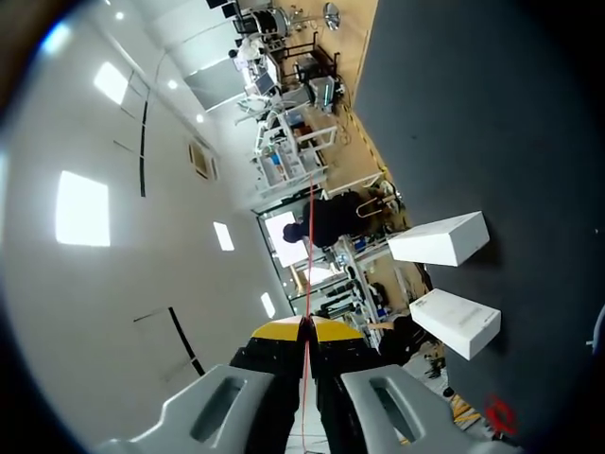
**Find out if pixel column 197, row 203 is farther than 7.2 m from the camera
A: No
B: Yes**
A

**Compute the norm of the vector from pixel column 169, row 230 to pixel column 197, row 86.
A: 13.30 m
B: 4.37 m
C: 7.62 m**
B

**Guess how far pixel column 169, row 230 is from the lens.
A: 2.07 m
B: 1.07 m**
A

**Find the distance between pixel column 338, row 288 and the camera.
A: 8.66 m
B: 5.30 m**
B

**What is the true 3D distance from pixel column 338, row 288 to pixel column 298, row 162?
A: 6.70 m
B: 3.47 m**
B

